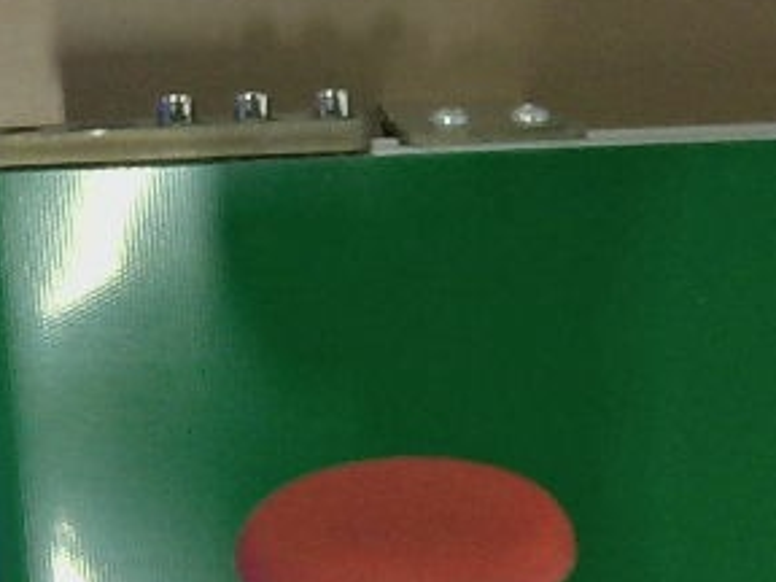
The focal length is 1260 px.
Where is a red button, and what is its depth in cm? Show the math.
Pixel: (394, 556)
Edge pixels: (238, 556), (575, 556)
Size in the image = 575 − 238 = 337 px
Real size ≈ 3.9 cm
Distance from the camera = focal length × real size / size in the image = 1260 × 3.9 / 337 = 14.6 cm
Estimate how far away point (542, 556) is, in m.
0.143
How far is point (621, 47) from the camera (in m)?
0.298
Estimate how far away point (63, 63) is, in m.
0.298
